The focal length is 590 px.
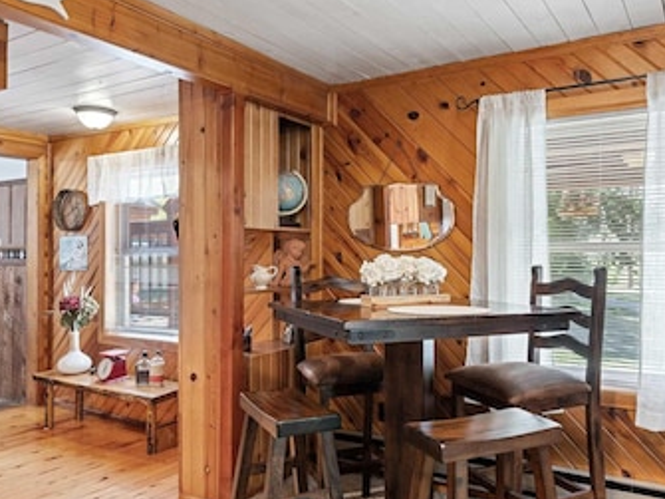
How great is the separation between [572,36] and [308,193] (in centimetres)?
174

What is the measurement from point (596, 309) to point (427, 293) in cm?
70

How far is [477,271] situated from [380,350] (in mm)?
657

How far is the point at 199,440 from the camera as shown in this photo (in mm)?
3137

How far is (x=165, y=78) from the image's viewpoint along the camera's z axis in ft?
11.6

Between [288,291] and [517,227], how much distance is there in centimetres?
135

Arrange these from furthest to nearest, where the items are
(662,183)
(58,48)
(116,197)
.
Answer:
(116,197) → (58,48) → (662,183)

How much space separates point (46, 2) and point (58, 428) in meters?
3.53

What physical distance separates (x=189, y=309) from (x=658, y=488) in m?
2.43

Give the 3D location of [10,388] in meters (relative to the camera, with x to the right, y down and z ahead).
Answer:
(-2.87, 1.25, 5.50)

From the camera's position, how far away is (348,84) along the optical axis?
11.9 feet

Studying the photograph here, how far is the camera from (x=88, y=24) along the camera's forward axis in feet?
7.40

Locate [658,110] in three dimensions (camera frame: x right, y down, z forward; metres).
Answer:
(1.50, -0.64, 2.62)

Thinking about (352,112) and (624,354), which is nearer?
(624,354)

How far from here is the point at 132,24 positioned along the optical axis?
96.0 inches

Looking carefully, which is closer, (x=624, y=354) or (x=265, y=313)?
(x=624, y=354)

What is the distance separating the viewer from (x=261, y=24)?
2739 millimetres

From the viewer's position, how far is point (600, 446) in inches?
93.7

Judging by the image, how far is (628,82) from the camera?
108 inches

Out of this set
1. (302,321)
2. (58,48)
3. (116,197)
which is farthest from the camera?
(116,197)

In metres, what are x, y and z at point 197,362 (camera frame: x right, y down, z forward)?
(-0.70, 0.60, 3.17)

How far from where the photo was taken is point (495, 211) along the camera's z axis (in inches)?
118

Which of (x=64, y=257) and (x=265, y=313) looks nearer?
(x=265, y=313)
